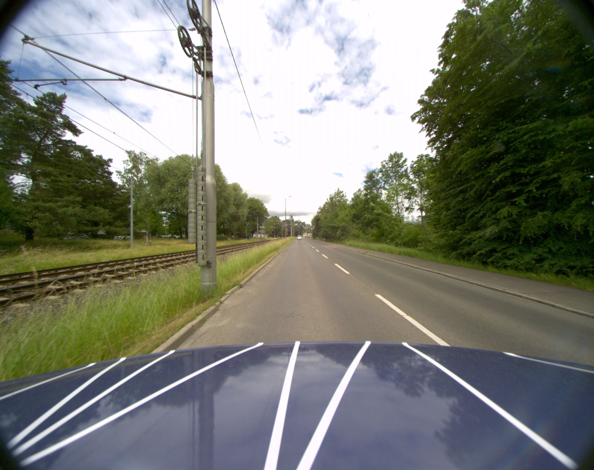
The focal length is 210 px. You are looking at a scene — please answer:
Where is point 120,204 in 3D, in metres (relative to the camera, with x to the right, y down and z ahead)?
(-27.30, -5.07, 32.12)

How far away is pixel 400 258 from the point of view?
14.0 m

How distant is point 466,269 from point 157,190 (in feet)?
137

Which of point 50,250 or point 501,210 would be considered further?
point 50,250

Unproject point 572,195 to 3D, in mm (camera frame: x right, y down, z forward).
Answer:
(9127, -1398, 6934)

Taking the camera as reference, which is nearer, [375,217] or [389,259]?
[389,259]

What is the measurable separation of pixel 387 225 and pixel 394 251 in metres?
6.76

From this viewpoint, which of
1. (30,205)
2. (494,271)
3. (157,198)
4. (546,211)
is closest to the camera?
(546,211)

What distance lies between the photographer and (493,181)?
9388mm

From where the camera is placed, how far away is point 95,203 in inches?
1245

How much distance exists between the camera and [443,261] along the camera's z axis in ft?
36.5

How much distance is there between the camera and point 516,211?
8057 millimetres

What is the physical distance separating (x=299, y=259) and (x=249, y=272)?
17.5 ft

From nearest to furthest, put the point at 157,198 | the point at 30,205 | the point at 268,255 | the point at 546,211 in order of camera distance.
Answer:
the point at 546,211, the point at 268,255, the point at 30,205, the point at 157,198

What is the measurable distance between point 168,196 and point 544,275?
135 feet

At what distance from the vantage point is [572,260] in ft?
22.8

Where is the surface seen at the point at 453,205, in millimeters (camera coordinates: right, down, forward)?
(8656, -1752, 11634)

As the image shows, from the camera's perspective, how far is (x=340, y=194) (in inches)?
1871

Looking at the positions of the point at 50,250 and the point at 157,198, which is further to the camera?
the point at 157,198

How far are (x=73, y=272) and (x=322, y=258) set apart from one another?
14034 mm

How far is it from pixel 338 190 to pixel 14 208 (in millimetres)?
45060

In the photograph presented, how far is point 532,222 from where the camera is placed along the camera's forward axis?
23.8ft

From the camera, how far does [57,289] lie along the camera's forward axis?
23.1 ft
